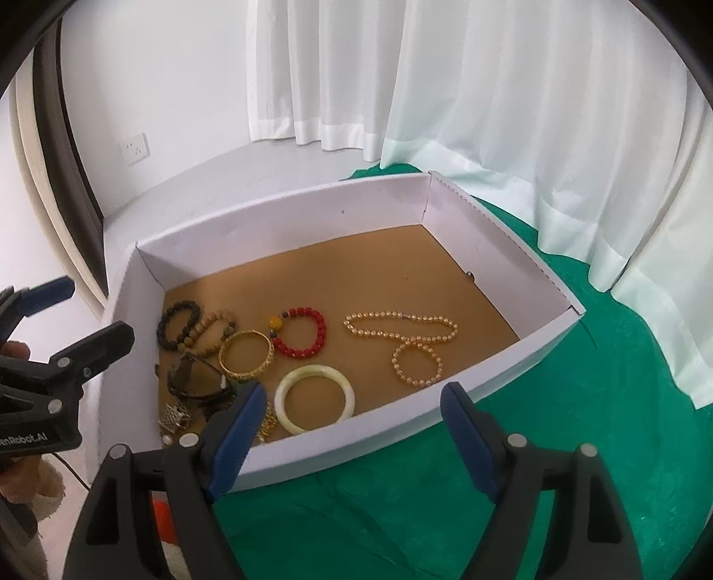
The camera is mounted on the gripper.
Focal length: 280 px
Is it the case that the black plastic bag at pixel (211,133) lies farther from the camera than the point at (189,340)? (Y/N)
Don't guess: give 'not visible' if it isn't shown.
not visible
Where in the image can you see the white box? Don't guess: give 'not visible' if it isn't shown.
(312,250)
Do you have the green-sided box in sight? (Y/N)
N.
